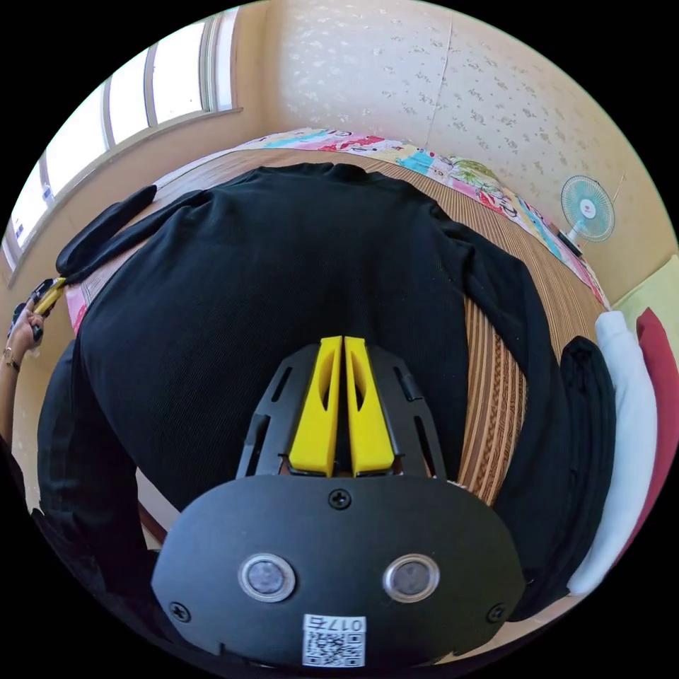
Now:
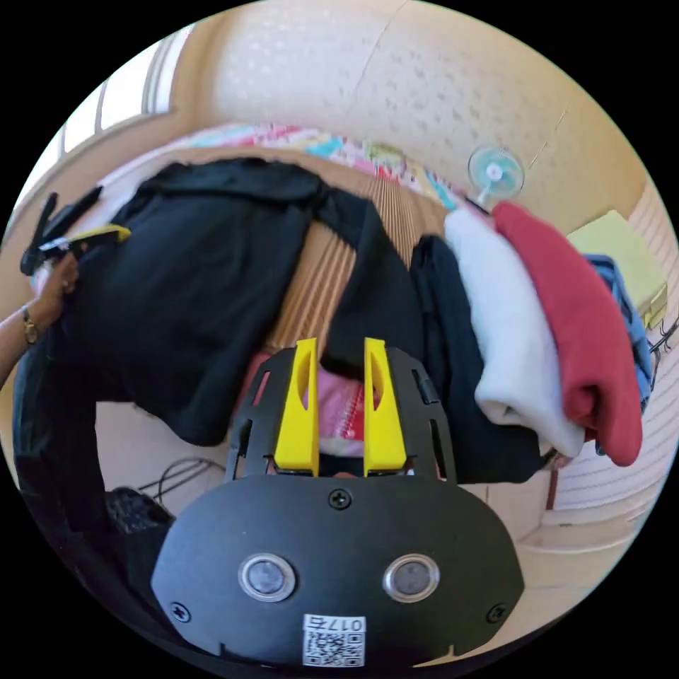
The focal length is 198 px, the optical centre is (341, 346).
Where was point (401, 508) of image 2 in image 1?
on the gripper
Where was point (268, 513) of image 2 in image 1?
on the gripper
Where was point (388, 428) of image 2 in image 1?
moved
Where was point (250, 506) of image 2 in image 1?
on the gripper
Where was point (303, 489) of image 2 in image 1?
on the gripper
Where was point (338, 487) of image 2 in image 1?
on the gripper
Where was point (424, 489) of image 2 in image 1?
on the gripper
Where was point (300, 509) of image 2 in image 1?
on the gripper
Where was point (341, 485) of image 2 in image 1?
on the gripper
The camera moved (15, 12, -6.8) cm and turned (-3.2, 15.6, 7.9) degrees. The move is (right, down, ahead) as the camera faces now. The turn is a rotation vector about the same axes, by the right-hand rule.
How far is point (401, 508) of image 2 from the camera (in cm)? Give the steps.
Match in image 1: it moves with the camera, so can't triangulate
Depth ≈ 4.1 cm
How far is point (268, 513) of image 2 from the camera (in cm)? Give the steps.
Match in image 1: it moves with the camera, so can't triangulate
Depth ≈ 3.9 cm
